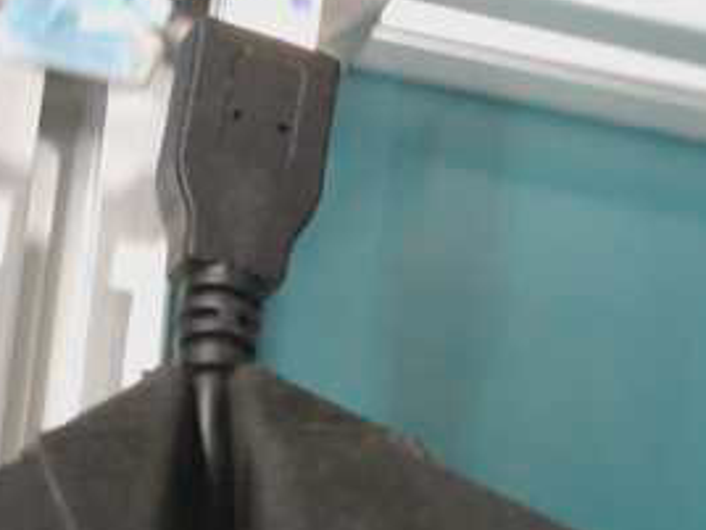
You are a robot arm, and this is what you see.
Operator: Find the depth of the black plug at column 248, row 130.
Robot: 16.5 centimetres.
Operator: Which sits closer to the camera, the spot at column 551, row 489 or the spot at column 204, row 301, in this frame?
Robot: The spot at column 204, row 301.
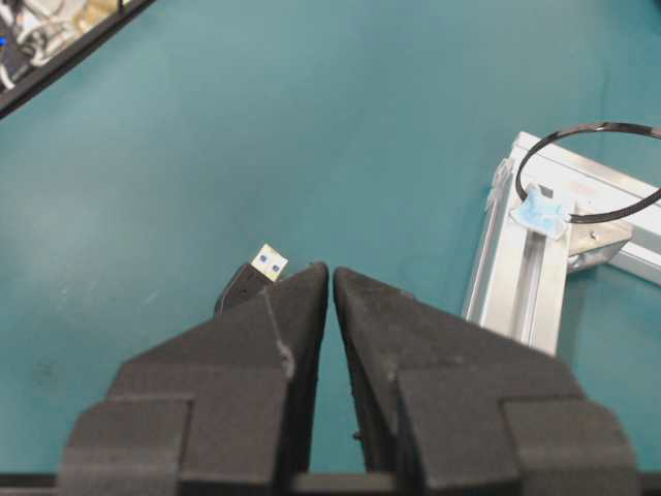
Operator: Find the depth of the plug at column 255, row 272.
Robot: 24.8 centimetres.
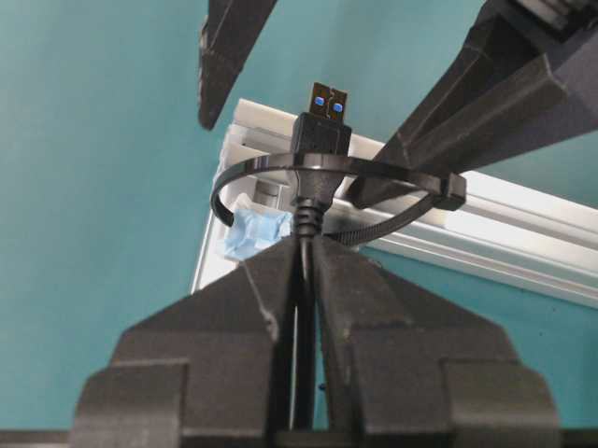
Operator: Find the depth of the spot at column 133, row 268.
Robot: 19.9 centimetres.
